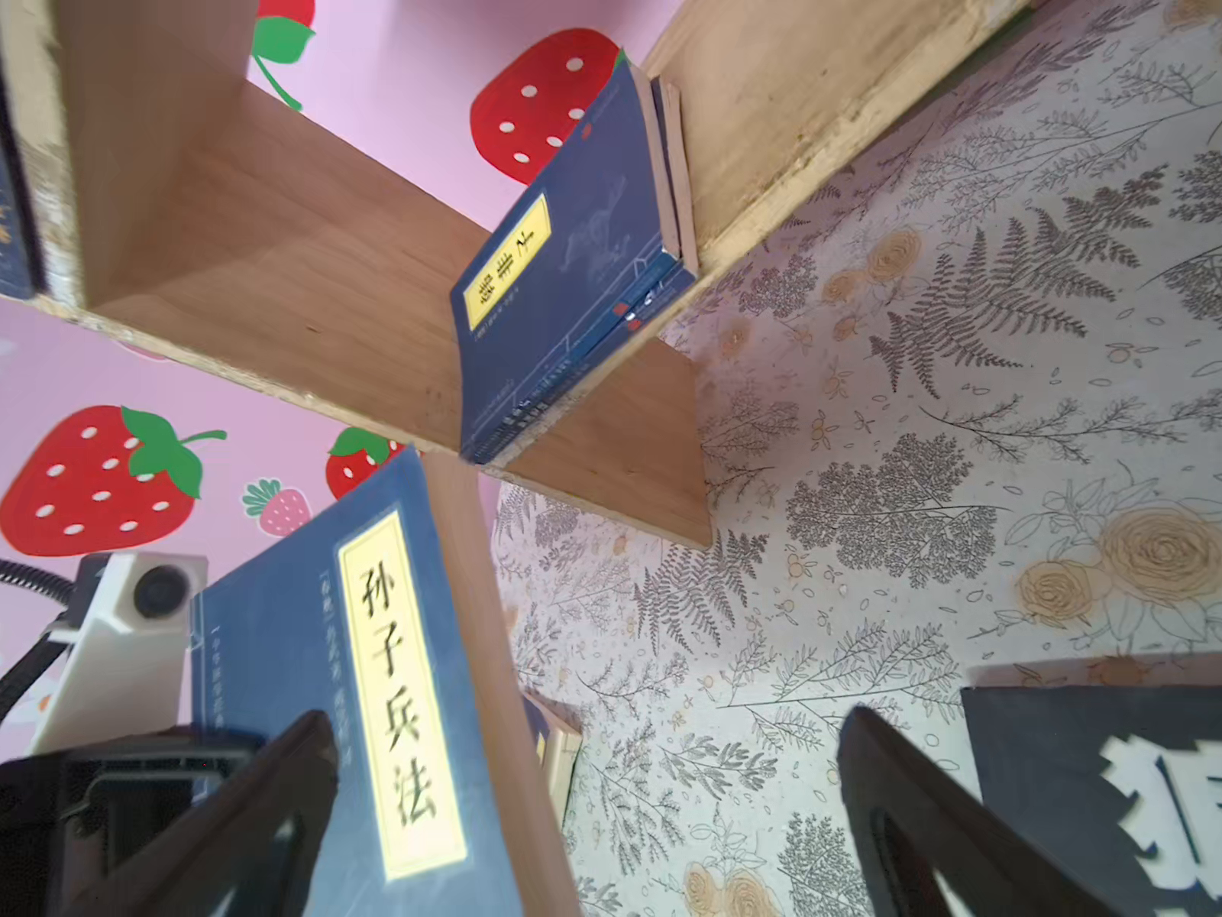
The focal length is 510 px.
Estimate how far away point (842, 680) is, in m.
0.32
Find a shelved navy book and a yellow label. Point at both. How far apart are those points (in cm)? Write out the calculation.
Shelved navy book: pixel (584, 262), depth ≈ 24.9 cm
Yellow label: pixel (421, 835), depth ≈ 13.3 cm
Gap across the image ≈ 18.2 cm
Depth gap = 24.9 − 13.3 = 11.6 cm
Total distance = √(gap across the image² + depth gap²) = √(18.2² + 11.6²) = 21.6 cm
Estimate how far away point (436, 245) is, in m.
0.39
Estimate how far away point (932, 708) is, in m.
0.28
